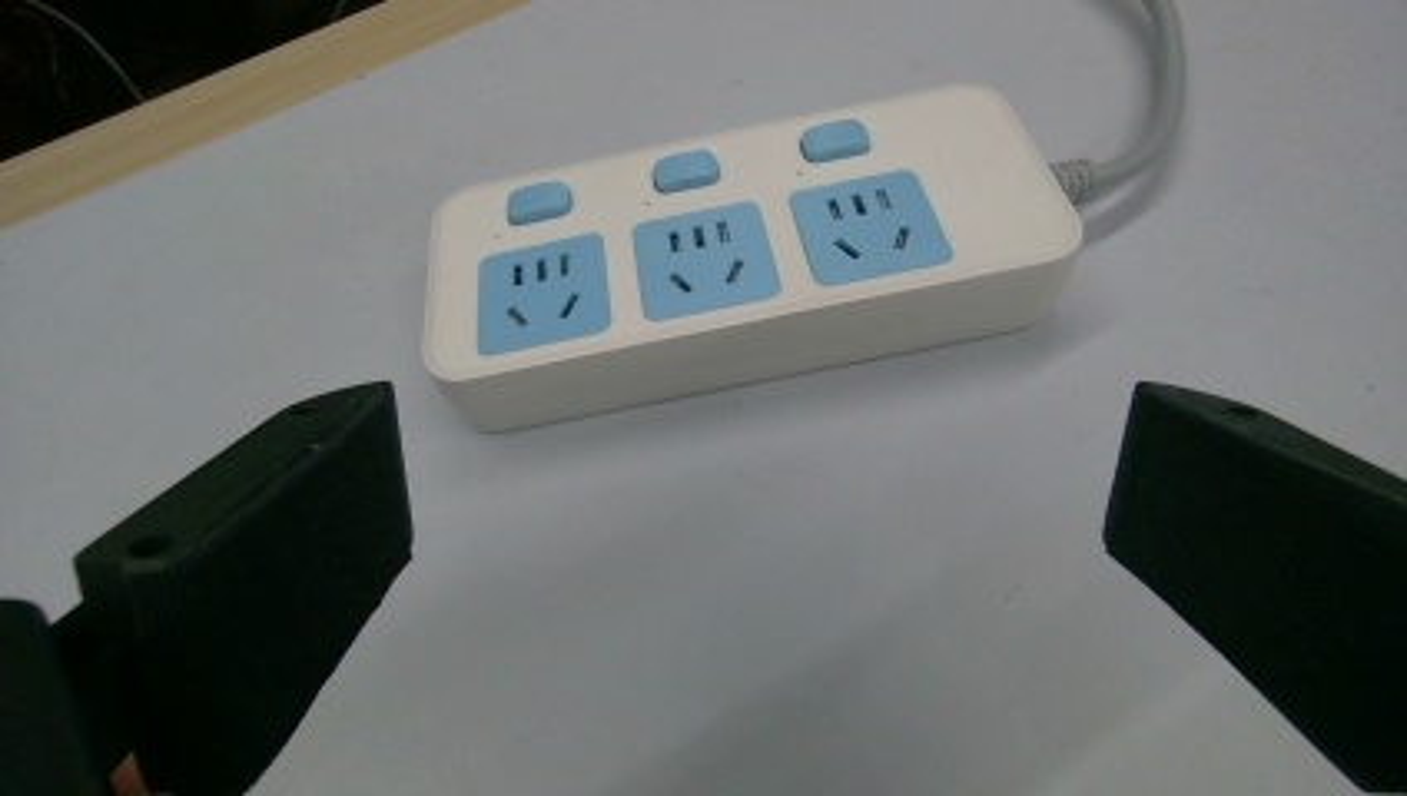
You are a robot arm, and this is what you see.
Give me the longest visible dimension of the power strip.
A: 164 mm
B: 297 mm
A: 164 mm
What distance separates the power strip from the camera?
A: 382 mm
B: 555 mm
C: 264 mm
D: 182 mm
D: 182 mm
